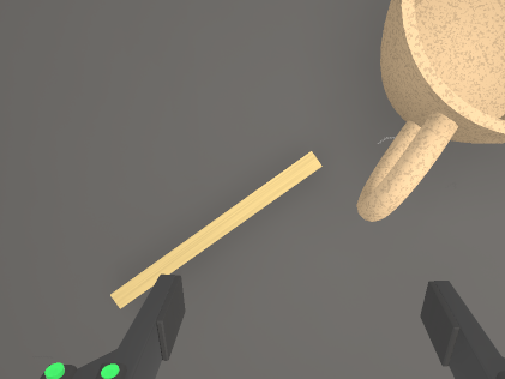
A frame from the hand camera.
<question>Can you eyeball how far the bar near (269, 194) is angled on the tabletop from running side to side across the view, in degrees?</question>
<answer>36°.</answer>
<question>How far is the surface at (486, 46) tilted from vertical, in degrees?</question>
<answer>90°.</answer>
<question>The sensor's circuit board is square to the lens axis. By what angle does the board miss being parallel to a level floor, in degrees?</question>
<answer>9°.</answer>
